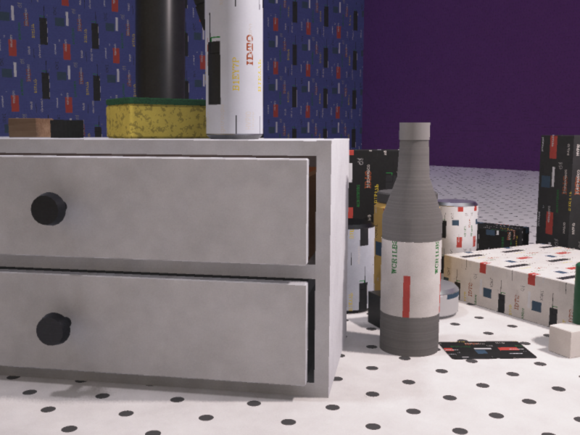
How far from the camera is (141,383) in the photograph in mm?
597

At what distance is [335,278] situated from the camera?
1.976ft

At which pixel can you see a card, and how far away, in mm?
[486, 350], 693 mm

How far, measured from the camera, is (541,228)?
1.07 m

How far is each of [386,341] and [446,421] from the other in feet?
0.55

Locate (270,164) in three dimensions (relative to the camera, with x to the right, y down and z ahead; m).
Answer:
(-0.015, -0.042, 0.542)

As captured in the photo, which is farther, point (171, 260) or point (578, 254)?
point (578, 254)

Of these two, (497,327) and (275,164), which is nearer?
(275,164)

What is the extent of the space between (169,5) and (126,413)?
2.327 ft

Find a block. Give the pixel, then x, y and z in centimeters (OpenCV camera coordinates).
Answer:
(565, 339), at (27.3, 12.1, 67.5)

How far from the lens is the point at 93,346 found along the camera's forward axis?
0.59 meters

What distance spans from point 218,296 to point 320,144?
0.15m

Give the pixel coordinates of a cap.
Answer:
[67, 128]

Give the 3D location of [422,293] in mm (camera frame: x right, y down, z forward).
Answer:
(130, 75, 666)

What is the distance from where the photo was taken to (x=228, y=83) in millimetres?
609

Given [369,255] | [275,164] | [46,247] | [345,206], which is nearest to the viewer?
[275,164]

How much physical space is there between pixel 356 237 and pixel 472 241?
0.24 m

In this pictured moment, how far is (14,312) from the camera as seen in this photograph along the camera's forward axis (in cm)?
59.6

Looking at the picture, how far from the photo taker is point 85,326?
0.59 meters

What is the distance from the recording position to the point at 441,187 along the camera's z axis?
9.002 ft
